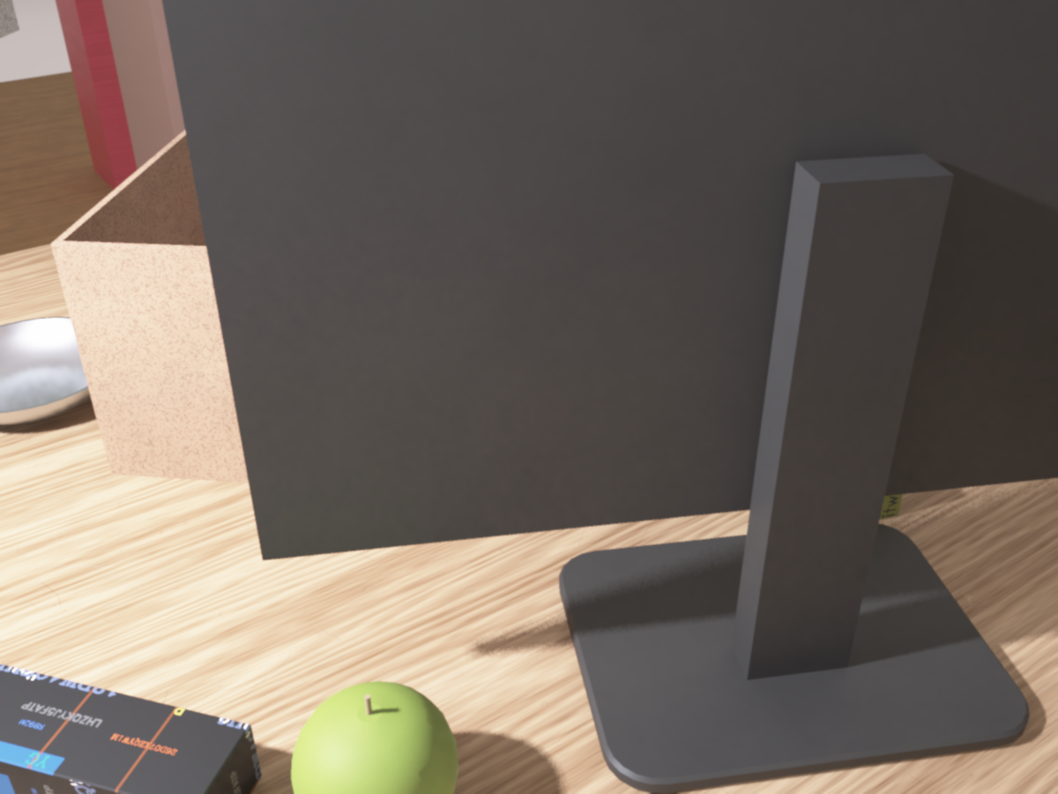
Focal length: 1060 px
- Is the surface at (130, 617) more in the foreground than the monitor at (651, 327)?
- no
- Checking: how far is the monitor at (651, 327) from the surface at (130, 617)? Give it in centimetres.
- About 35.2 cm apart.
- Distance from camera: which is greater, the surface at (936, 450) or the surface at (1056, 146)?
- The surface at (936, 450) is further.
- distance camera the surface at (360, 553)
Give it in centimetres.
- The surface at (360, 553) sits about 65.4 cm away.
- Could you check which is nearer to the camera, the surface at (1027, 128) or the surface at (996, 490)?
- It looks like the surface at (1027, 128) is nearer.
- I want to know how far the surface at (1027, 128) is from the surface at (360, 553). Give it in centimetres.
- Somewhere around 43.0 cm.
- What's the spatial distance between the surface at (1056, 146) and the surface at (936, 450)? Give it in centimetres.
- Around 15.4 cm, point to point.
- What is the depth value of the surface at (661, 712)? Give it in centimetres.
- Depth: 53.4 cm.
